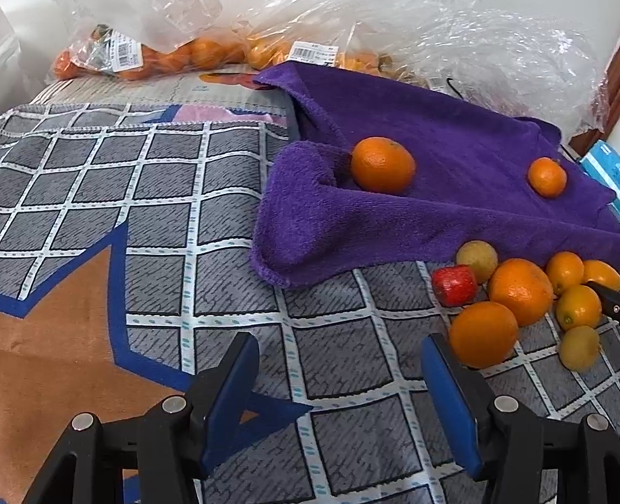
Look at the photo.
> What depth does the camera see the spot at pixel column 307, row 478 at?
93 millimeters
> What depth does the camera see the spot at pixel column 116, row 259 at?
138 millimeters
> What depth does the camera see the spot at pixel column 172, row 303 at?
130 millimeters
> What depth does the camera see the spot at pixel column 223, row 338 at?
125 millimeters
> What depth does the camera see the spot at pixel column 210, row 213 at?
166 millimeters
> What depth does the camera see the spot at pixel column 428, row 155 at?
264 millimeters
